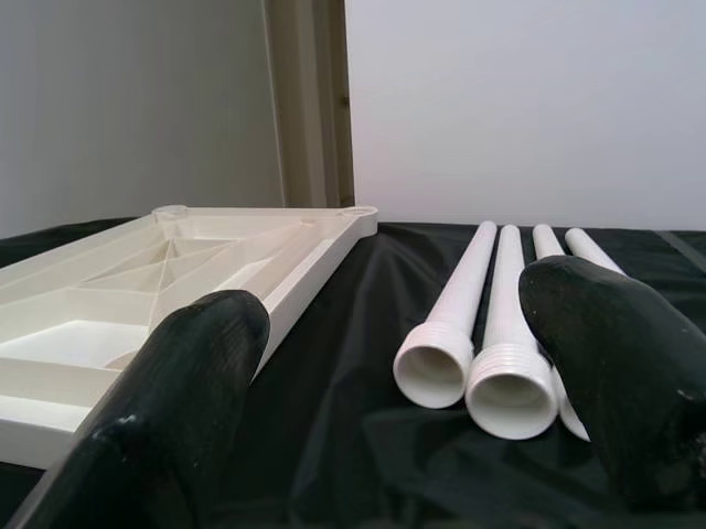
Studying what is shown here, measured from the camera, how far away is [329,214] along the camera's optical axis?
1.943 feet

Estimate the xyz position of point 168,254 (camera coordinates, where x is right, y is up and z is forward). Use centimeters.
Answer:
(-23.1, 0.7, 55.5)

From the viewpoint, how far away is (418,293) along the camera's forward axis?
16.72 inches

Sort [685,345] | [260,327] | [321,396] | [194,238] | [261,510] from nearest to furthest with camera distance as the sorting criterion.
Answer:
[685,345], [260,327], [261,510], [321,396], [194,238]

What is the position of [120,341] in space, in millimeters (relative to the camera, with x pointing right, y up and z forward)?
(-189, -66, 360)

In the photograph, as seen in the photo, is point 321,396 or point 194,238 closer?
point 321,396

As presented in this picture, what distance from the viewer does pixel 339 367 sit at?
1.053 ft

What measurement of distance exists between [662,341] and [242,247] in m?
0.491

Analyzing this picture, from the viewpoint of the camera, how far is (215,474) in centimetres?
6.9

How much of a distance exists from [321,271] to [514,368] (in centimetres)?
24.3

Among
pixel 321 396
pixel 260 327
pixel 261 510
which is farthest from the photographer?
pixel 321 396

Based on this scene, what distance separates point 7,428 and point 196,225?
0.378 metres

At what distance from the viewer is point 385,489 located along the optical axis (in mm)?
222

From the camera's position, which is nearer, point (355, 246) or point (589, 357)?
point (589, 357)

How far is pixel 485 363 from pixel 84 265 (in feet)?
1.348

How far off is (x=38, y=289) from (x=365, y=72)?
19.78 inches

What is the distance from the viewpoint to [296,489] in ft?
0.723

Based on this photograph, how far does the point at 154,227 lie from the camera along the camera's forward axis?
567 millimetres

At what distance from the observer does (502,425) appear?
0.251 metres

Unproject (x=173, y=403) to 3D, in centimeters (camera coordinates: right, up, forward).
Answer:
(-2.5, -2.0, 6.1)

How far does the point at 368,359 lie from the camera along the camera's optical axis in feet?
1.073

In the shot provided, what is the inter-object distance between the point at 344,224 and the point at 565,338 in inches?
19.72

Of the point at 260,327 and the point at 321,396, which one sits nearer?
the point at 260,327
